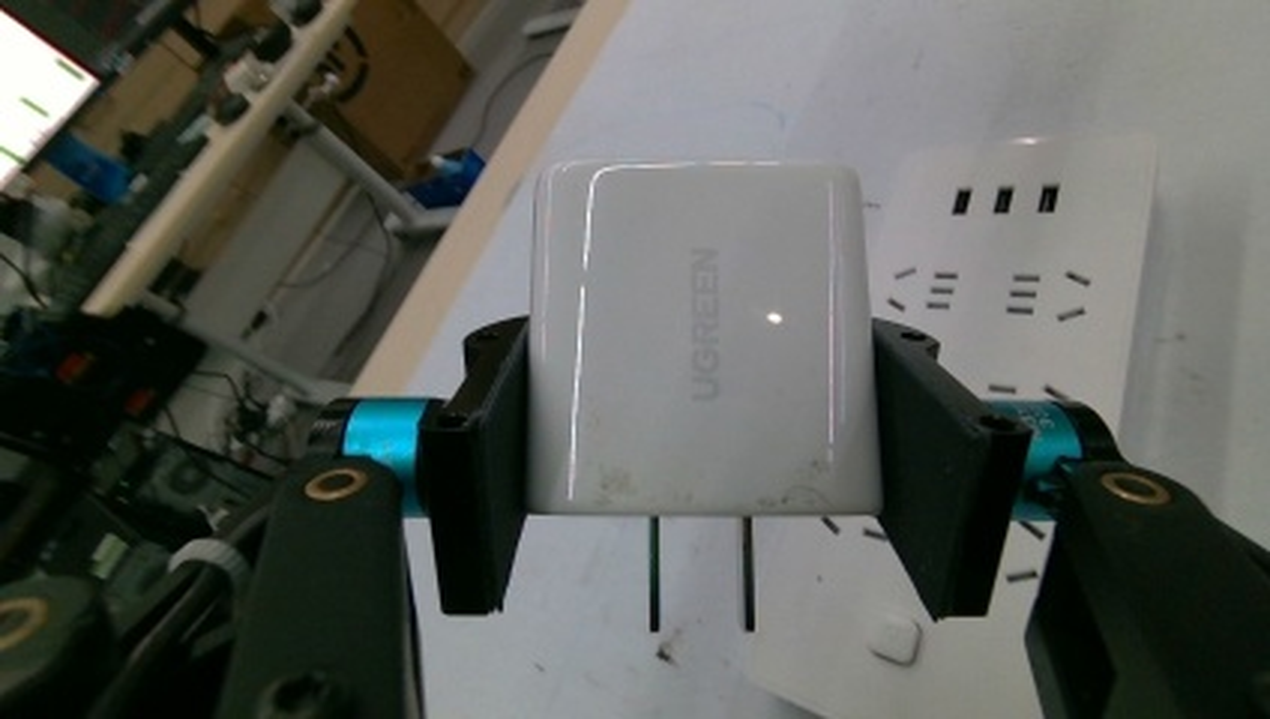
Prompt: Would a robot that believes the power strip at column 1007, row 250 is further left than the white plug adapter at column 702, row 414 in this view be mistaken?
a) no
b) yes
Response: b)

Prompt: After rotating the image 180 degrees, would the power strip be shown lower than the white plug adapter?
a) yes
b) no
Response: a)

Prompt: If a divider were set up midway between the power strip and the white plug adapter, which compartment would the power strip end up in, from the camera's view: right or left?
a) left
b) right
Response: b)

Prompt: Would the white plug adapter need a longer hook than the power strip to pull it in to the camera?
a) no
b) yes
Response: a)

